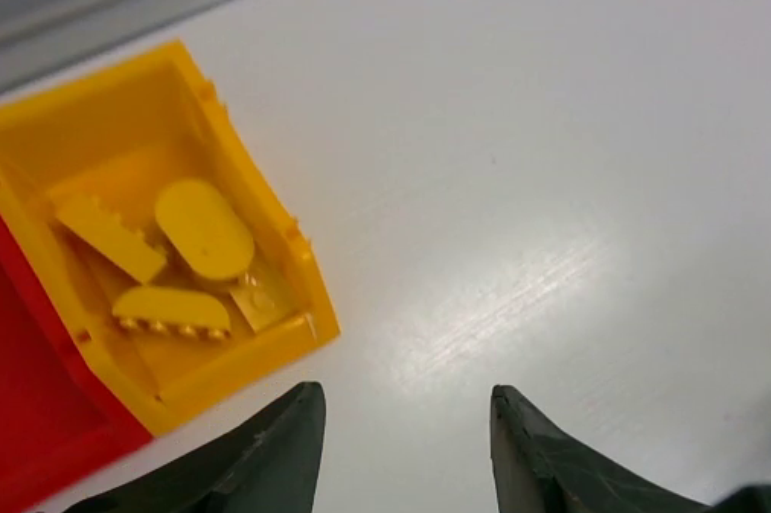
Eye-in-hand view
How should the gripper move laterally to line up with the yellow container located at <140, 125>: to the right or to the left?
Left
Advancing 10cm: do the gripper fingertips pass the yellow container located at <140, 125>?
No
